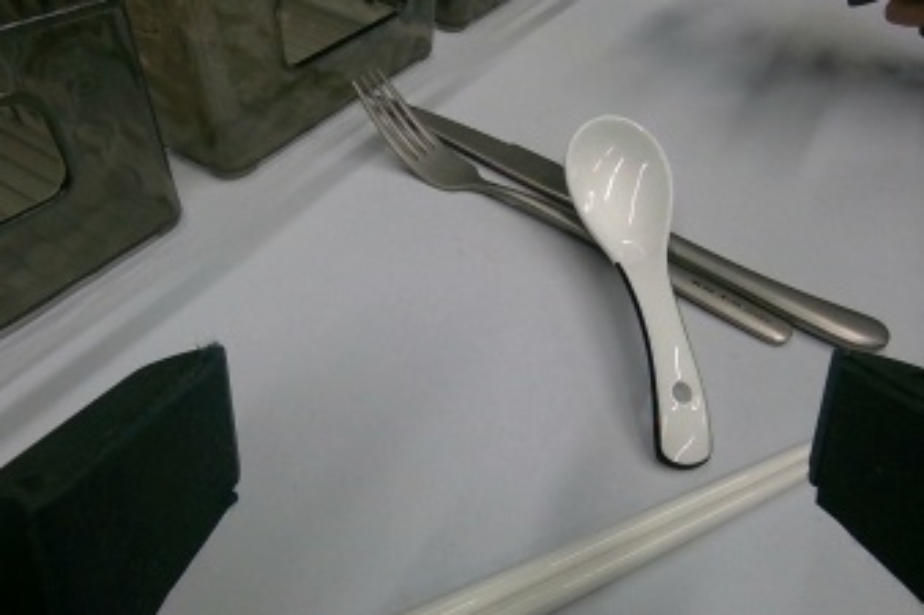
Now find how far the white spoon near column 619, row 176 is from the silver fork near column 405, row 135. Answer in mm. 98 mm
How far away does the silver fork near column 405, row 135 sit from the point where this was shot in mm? 263 mm
